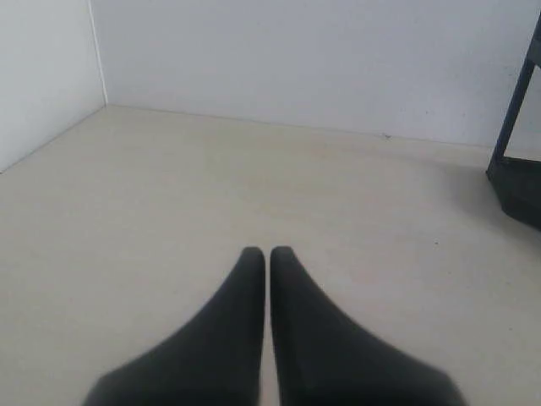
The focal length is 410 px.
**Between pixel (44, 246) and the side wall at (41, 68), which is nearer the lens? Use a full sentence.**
When the side wall at (41, 68) and pixel (44, 246) are compared by distance to the camera, the closer is pixel (44, 246).

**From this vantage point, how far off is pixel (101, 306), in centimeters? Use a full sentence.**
The distance between the lens and pixel (101, 306) is 36.4 centimeters.

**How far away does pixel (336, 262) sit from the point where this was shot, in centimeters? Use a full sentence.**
Pixel (336, 262) appears at a camera distance of 41.8 centimeters.

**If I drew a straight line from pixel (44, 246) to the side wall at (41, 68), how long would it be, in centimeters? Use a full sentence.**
Between pixel (44, 246) and the side wall at (41, 68), the distance is 31.8 centimeters.

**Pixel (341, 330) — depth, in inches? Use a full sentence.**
Looking through the camera, pixel (341, 330) is about 2.9 inches away.

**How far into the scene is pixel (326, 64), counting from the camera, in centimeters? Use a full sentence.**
Measured from the camera, pixel (326, 64) is 65.9 centimeters away.

